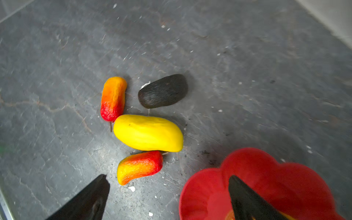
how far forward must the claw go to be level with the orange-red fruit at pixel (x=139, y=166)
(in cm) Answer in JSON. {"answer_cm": 7.9}
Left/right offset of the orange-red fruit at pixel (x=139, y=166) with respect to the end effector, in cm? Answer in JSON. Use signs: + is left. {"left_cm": 4.9}
